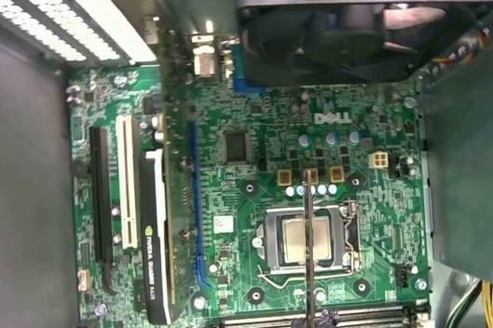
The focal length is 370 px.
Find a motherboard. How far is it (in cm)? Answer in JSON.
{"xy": [192, 158], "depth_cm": 24.2}
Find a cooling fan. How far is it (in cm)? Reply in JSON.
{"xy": [363, 25], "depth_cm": 15.0}
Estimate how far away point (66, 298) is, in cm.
23.8
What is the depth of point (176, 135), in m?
0.202
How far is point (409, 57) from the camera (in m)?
0.190
